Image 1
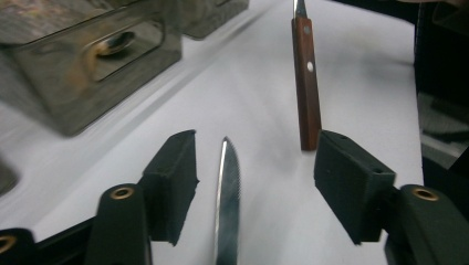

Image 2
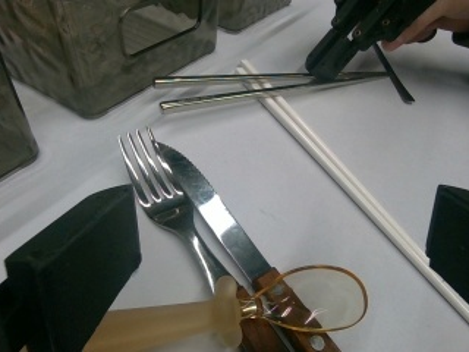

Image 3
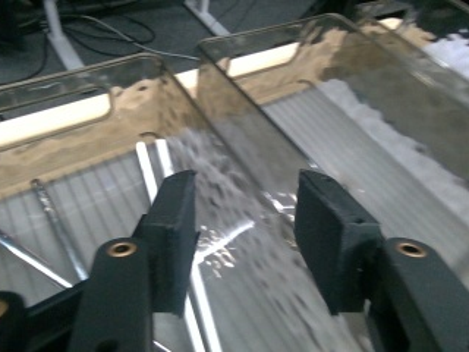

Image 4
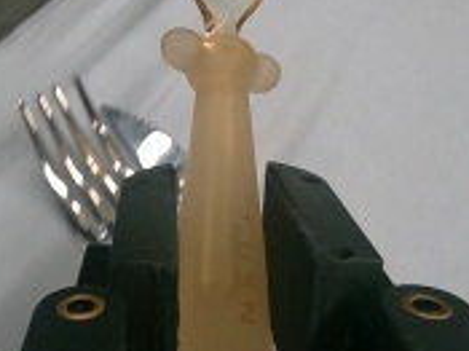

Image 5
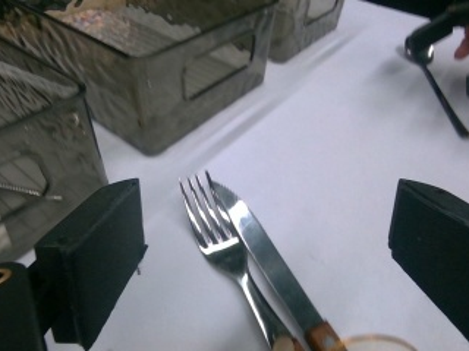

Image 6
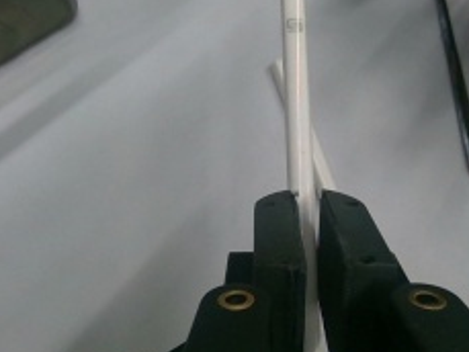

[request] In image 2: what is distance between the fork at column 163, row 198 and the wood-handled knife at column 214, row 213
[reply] 2.9 centimeters.
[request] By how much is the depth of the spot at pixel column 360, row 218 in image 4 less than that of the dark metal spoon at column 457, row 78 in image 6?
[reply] 4.2 centimeters.
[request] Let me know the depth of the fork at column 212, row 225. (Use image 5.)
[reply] 19.3 centimeters.
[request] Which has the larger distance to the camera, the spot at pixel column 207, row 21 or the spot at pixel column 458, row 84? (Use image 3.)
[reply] The spot at pixel column 207, row 21.
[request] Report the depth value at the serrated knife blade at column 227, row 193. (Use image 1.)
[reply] 16.9 centimeters.
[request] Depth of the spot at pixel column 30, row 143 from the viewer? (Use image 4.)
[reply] 16.9 centimeters.
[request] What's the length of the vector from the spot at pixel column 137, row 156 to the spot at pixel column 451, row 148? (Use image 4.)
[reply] 10.5 centimeters.
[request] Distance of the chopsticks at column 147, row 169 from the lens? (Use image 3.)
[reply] 24.4 centimeters.
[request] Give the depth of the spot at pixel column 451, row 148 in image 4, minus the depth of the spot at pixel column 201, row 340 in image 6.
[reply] 14.1 centimeters.
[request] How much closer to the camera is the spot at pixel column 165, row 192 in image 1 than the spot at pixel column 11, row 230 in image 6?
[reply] 7.8 centimeters.
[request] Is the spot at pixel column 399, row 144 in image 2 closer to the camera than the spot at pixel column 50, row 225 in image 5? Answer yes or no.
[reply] No.
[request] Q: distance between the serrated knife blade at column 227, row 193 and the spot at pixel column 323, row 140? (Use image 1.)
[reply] 9.5 centimeters.
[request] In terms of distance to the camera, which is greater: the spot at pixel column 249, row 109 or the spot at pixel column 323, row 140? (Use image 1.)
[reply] The spot at pixel column 249, row 109.
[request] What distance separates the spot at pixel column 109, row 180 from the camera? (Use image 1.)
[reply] 16.5 centimeters.
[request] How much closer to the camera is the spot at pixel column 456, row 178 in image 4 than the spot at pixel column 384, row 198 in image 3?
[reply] 7.8 centimeters.
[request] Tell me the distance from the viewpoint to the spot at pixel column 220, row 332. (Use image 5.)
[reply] 15.3 centimeters.
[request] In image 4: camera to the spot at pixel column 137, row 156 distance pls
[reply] 17.3 centimeters.
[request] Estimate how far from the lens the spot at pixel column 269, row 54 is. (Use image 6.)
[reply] 20.9 centimeters.
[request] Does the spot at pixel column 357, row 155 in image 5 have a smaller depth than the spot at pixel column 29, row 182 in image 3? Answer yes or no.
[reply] No.
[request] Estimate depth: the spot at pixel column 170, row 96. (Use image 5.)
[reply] 20.9 centimeters.
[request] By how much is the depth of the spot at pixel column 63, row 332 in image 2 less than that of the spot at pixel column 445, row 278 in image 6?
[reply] 10.0 centimeters.
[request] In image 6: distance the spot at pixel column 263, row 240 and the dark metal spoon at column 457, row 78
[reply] 18.4 centimeters.
